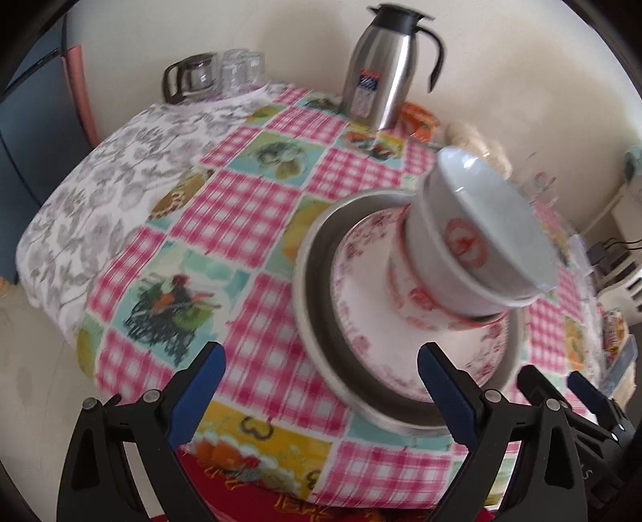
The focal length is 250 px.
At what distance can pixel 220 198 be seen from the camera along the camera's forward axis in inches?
10.97

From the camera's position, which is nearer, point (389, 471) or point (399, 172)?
point (389, 471)

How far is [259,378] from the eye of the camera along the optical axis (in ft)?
0.627

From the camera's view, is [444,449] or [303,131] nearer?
[444,449]

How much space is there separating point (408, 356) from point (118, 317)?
0.916 ft

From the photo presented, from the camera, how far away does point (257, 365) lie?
197 millimetres

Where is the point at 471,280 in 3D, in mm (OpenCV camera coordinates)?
(78, 2, 110)

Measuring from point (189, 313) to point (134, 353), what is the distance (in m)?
0.073

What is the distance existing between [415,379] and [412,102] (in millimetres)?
612

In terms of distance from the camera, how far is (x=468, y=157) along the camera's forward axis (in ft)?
0.460

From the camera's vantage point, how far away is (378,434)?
7.11 inches

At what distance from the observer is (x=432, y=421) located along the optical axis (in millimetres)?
139

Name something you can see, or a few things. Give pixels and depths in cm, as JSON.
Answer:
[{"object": "wide metal plate", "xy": [317, 289], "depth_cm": 17.8}, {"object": "steel thermos jug", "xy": [381, 72], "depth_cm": 31.6}]

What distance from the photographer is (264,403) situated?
0.597 ft

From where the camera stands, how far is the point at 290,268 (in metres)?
0.248

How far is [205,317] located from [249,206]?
0.141 metres

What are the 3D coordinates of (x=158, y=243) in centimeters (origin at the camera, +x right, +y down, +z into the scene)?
(-18.7, -3.7, 23.9)

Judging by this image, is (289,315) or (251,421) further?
(289,315)
